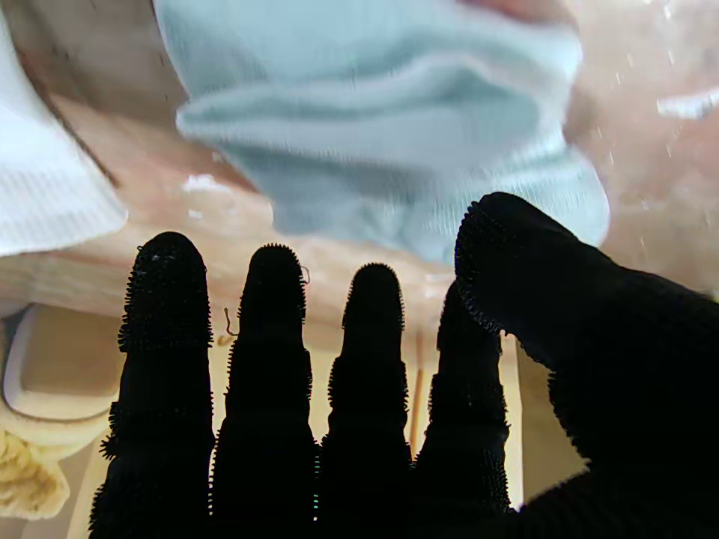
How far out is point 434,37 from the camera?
0.256 ft

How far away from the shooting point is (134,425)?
82 millimetres

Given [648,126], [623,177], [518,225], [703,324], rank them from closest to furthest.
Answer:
1. [703,324]
2. [518,225]
3. [648,126]
4. [623,177]

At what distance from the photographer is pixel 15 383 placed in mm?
371

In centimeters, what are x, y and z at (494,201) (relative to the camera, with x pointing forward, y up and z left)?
(8.0, 1.3, -2.6)

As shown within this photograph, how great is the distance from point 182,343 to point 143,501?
30mm

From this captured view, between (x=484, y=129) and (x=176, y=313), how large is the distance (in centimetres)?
8.3

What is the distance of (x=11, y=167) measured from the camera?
0.393 feet

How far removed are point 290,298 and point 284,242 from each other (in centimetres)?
8.1

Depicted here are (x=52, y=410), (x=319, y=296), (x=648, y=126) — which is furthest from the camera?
(x=52, y=410)

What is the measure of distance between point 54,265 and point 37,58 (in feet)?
0.645

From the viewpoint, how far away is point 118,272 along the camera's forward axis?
0.821 ft

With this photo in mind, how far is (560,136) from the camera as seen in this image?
0.100m

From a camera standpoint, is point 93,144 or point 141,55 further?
point 93,144

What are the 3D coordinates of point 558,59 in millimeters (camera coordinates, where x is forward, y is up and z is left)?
(80, 41, -39)

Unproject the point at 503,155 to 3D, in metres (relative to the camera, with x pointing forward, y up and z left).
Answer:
(0.106, 0.029, -0.037)

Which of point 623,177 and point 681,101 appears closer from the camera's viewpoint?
point 681,101

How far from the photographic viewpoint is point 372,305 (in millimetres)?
114

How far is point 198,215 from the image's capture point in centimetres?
16.2

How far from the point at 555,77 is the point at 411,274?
0.129m

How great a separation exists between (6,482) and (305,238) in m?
0.381

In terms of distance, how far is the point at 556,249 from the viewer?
6.7cm

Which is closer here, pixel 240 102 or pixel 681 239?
pixel 240 102
